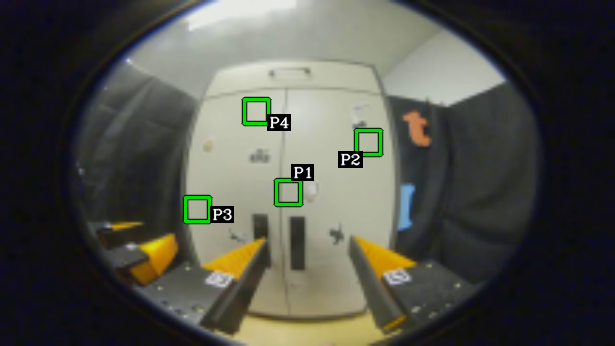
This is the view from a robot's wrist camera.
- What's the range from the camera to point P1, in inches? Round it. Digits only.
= 11
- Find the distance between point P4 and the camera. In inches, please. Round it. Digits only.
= 12
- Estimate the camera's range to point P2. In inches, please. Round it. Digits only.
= 12
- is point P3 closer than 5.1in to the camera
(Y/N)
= N.
